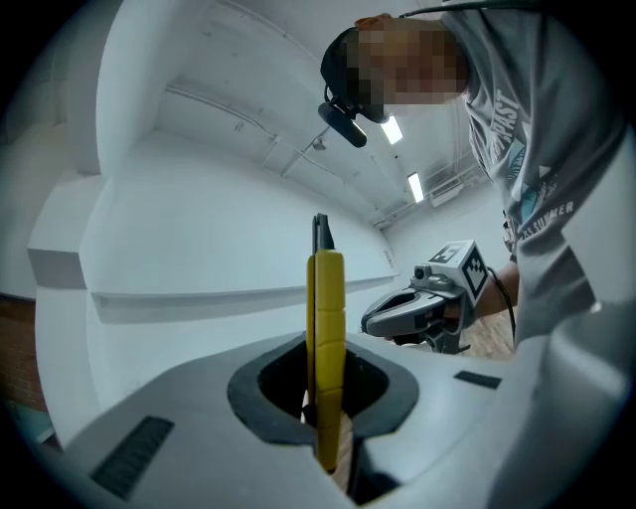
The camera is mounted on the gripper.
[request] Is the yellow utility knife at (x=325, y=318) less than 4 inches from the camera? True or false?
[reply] true
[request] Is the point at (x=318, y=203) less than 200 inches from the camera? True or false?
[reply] true
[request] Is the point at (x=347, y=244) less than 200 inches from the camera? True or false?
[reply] true
